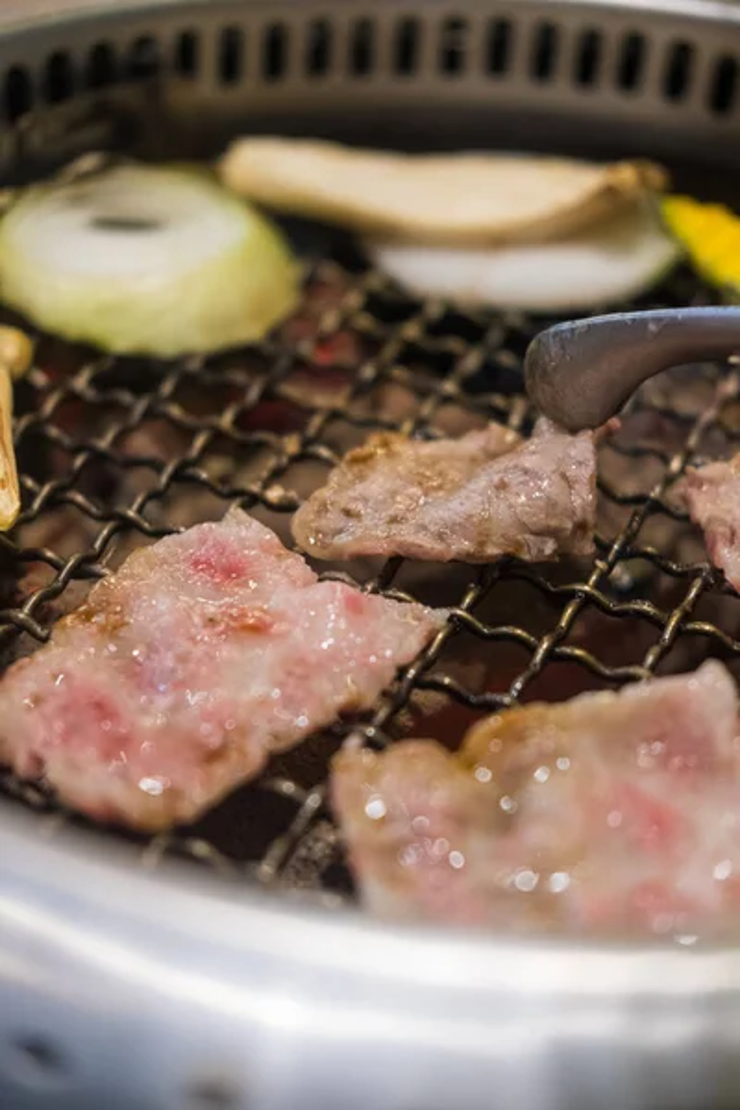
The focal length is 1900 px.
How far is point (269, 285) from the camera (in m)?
0.466
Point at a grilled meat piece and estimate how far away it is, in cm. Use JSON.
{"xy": [456, 498], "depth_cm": 38.1}
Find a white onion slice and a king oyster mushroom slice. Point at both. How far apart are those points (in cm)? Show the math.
White onion slice: at (541, 269), depth: about 47.1 cm
King oyster mushroom slice: at (433, 189), depth: about 48.4 cm
Gap across the image: about 3.4 cm
Depth gap = 48.4 - 47.1 = 1.3 cm
Total distance = sqrt(gap across the image^2 + depth gap^2) = sqrt(3.4^2 + 1.3^2) = 3.6 cm
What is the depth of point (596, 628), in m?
0.398
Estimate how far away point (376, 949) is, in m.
0.293
